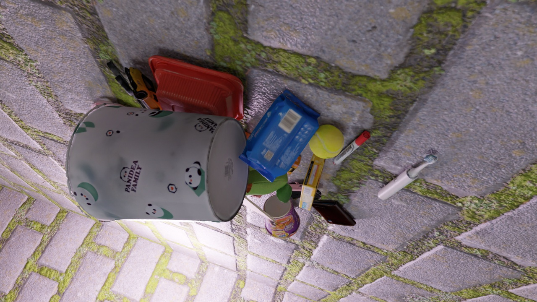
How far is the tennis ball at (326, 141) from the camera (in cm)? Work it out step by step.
Edges: (336, 127), (316, 156)
Physical size across the line of sight ~ 6.7 cm
Apparent size = sqrt((336 - 316)**2 + (156 - 127)**2) = 35 px
Focal length ~ 380 px
Depth = focal length * physical size / apparent size = 380 * 6.7 / 35 = 72.7 cm
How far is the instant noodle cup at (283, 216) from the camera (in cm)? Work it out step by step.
Edges: (275, 195), (275, 237)
Physical size across the line of sight ~ 12.5 cm
Apparent size = 237 - 195 = 42 px
Depth = focal length * physical size / apparent size = 380 * 12.5 / 42 = 113.1 cm
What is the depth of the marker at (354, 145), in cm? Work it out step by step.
Edges: (333, 163), (369, 132)
Physical size across the line of sight ~ 9.7 cm
Apparent size = sqrt((369 - 333)**2 + (163 - 132)**2) = 48 px
Depth = focal length * physical size / apparent size = 380 * 9.7 / 48 = 76.8 cm
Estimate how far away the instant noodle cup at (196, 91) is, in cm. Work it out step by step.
Edges: (155, 82), (243, 94)
Physical size across the line of sight ~ 17.4 cm
Apparent size = sqrt((243 - 155)**2 + (94 - 82)**2) = 89 px
Depth = focal length * physical size / apparent size = 380 * 17.4 / 89 = 74.3 cm
